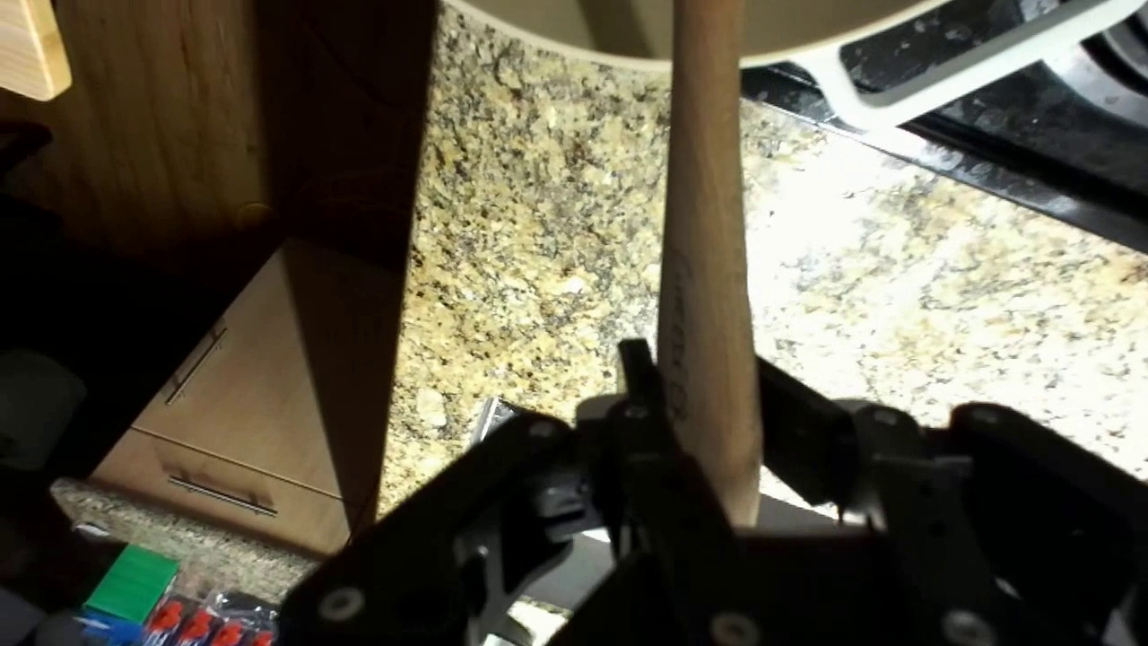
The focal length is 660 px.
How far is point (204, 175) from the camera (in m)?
1.66
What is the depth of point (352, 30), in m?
1.31
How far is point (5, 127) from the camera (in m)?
1.68
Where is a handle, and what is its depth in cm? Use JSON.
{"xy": [177, 481], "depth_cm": 121.6}
